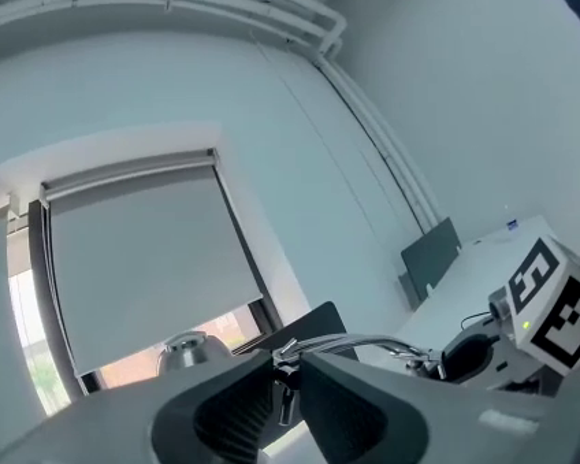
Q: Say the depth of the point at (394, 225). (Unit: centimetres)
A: 109.4 centimetres
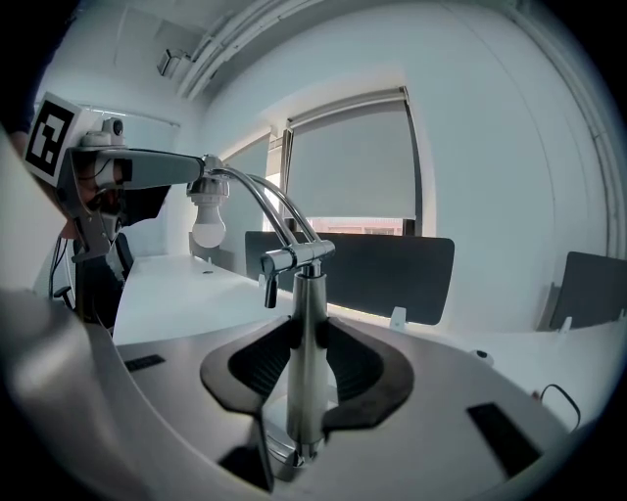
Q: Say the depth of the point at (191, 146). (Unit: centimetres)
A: 129.7 centimetres
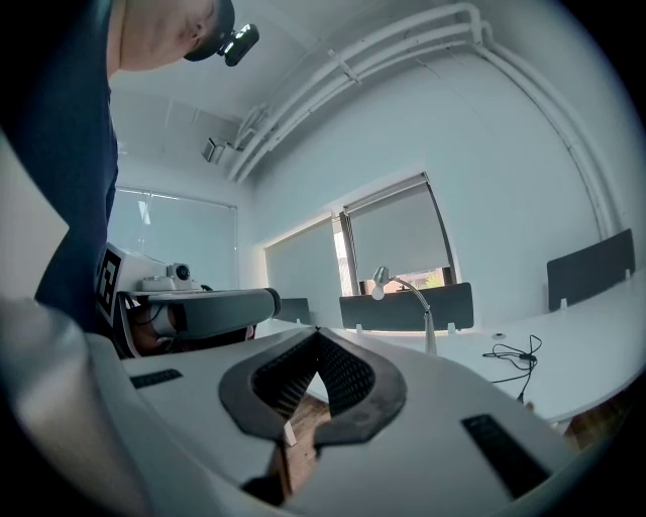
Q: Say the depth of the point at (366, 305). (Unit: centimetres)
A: 94.2 centimetres
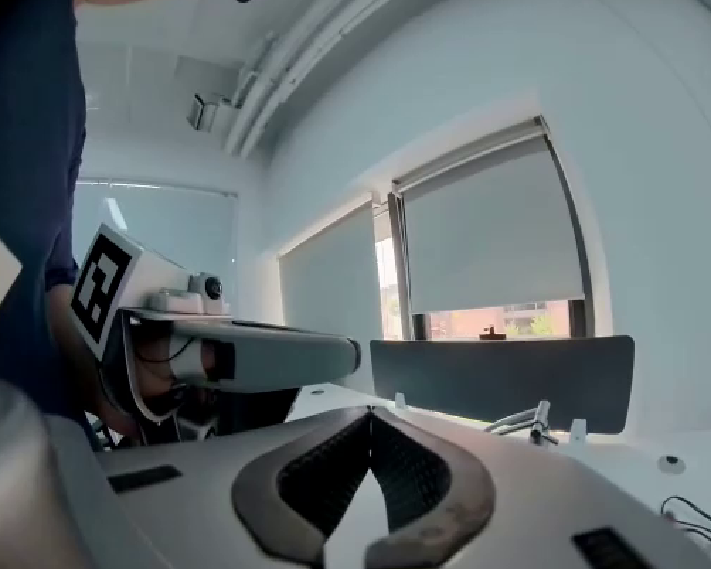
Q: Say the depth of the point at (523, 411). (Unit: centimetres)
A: 39.1 centimetres
